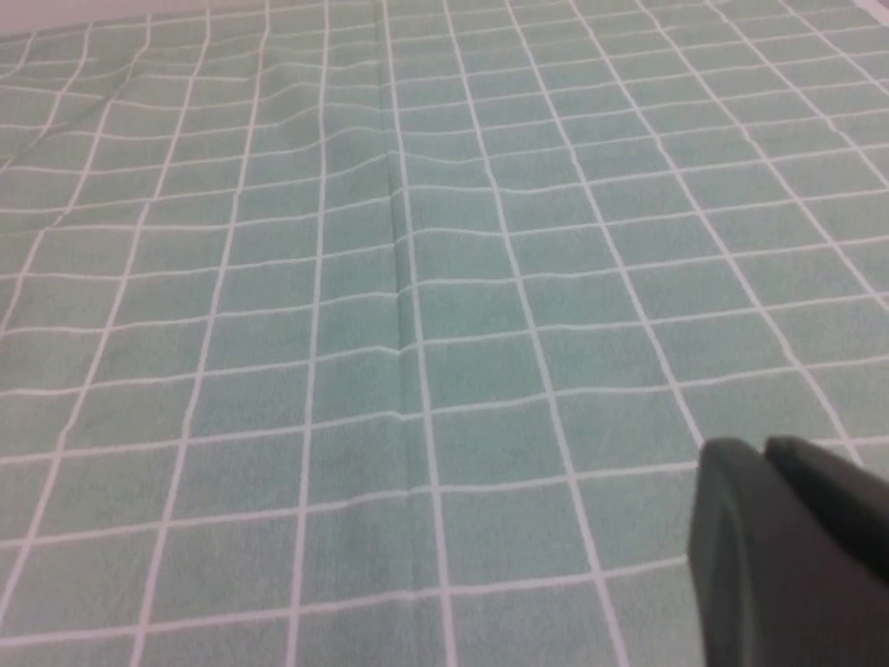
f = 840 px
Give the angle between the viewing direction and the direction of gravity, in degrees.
About 50 degrees
